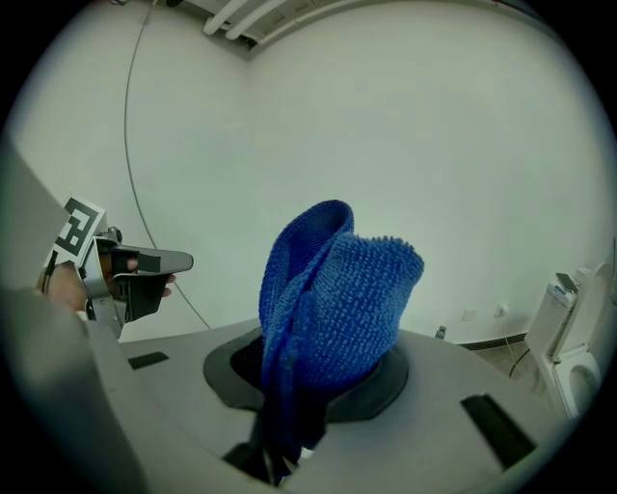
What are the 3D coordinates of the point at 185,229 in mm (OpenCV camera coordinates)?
(-553, -69, 538)

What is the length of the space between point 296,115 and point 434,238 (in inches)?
40.56

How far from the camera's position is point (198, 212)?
1.940 ft

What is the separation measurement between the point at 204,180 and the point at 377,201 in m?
0.882

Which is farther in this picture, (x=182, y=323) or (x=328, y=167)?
(x=328, y=167)

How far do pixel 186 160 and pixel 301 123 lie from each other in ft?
2.148

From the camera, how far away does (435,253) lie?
1.996 ft

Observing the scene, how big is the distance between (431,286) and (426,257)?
183mm

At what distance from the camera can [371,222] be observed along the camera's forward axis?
720 millimetres

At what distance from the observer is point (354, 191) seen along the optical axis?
714mm

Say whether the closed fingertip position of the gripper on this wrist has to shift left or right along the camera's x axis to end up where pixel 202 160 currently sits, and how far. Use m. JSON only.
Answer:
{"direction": "left", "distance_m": 0.540}

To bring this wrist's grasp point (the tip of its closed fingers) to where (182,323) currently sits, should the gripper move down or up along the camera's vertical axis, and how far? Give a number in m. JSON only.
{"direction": "down", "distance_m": 0.302}

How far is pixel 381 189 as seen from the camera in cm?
65.2

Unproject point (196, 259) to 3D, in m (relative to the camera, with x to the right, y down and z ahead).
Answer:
(-0.522, 0.068, 0.577)

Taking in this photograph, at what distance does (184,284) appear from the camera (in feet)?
1.699

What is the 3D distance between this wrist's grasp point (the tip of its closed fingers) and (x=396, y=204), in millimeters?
735

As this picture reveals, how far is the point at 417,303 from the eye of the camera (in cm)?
71.5

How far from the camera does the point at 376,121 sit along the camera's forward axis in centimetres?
55.4

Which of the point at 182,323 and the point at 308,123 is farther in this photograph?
the point at 308,123

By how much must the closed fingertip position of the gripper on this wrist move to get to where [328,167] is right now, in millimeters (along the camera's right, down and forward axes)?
(113, -471, 624)

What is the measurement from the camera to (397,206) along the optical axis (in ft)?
2.102

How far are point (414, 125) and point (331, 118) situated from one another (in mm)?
427

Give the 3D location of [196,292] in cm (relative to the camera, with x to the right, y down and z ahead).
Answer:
(-52.3, 22.5, 56.1)

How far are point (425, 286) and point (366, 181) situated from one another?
2.158ft
